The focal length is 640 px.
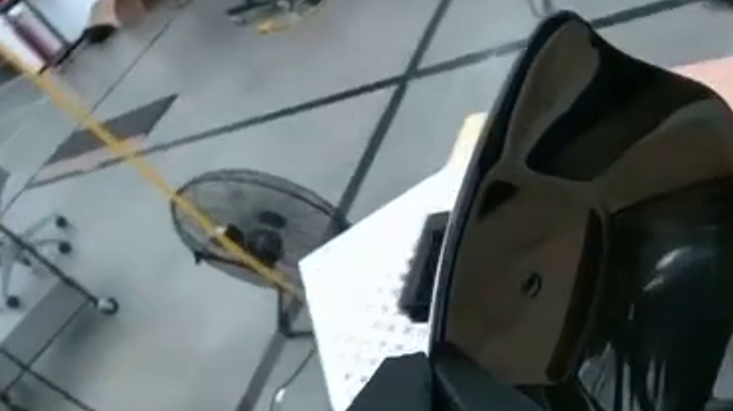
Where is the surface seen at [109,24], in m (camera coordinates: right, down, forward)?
(-2.209, -1.546, 5.576)

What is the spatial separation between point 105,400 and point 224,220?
1.041m

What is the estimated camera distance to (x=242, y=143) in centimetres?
320.3

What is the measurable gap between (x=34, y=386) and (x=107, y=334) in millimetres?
410

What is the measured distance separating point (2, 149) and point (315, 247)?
175.96 inches

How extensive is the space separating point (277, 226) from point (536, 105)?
1.662 m

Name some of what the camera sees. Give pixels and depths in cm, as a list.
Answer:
- black plate (603, 267): 13.7 cm

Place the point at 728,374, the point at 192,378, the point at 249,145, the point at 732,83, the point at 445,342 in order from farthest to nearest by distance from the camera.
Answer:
the point at 249,145 → the point at 192,378 → the point at 732,83 → the point at 728,374 → the point at 445,342

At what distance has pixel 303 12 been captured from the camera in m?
4.054

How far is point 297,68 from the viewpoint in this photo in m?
3.444

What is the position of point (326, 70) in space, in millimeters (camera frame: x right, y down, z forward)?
(-197, -663, 3215)

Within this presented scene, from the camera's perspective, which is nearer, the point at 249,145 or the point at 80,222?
the point at 249,145

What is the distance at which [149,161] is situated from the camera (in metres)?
3.776

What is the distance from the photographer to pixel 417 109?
250.2cm

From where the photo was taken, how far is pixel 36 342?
9.035 ft

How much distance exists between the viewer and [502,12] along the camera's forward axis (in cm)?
269.7

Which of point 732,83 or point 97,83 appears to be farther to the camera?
point 97,83

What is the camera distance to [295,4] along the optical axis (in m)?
4.099
